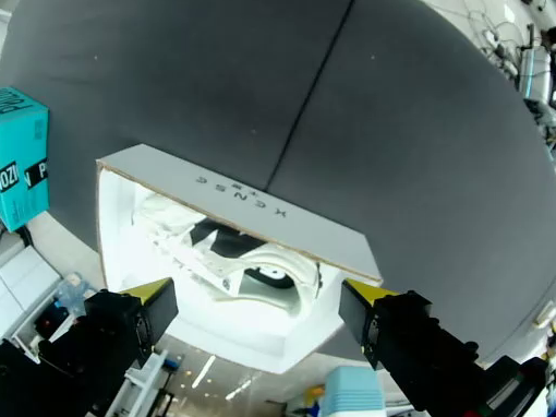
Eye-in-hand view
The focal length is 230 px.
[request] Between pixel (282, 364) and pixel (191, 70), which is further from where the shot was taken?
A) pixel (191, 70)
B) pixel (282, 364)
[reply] B)
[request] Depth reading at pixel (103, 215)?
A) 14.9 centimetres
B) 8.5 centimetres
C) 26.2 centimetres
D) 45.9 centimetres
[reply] C)
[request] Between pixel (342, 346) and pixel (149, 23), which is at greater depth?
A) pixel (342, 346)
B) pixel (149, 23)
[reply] A)
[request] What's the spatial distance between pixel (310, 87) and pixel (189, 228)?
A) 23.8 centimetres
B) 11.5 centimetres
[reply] A)
